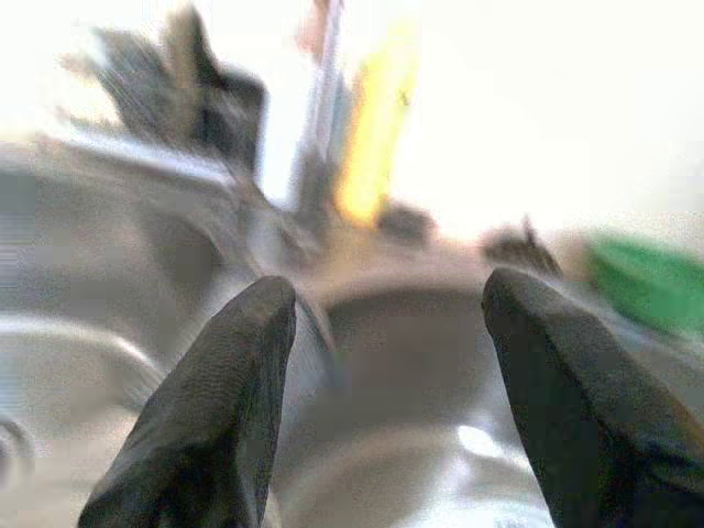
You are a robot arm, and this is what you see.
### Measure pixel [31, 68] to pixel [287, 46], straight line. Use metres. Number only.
0.275

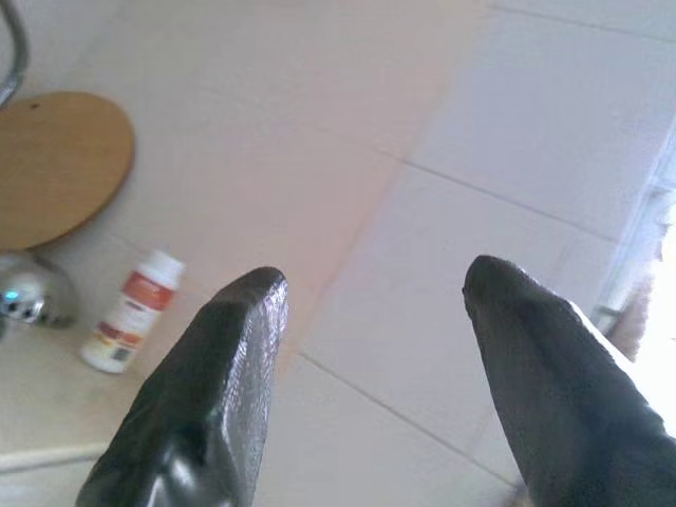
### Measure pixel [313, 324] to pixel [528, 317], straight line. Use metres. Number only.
0.416

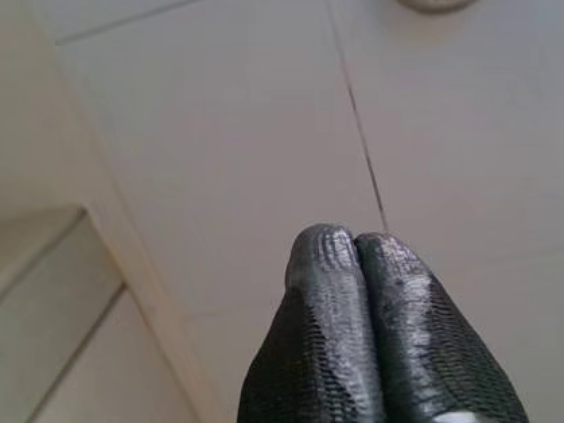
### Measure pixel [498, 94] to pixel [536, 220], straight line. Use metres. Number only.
0.103

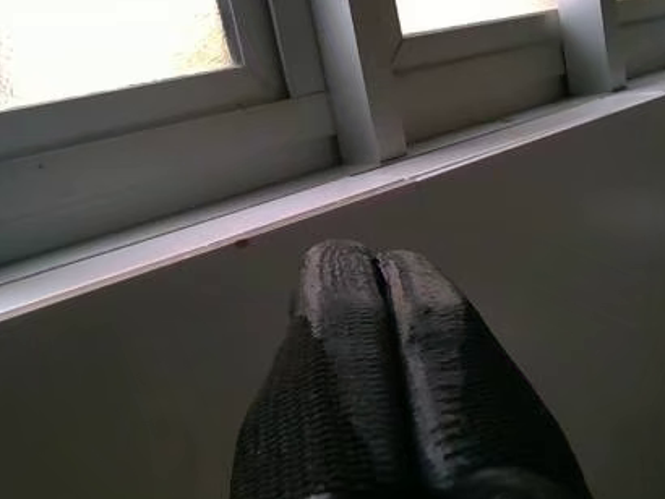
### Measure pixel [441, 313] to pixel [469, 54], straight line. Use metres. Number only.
0.343

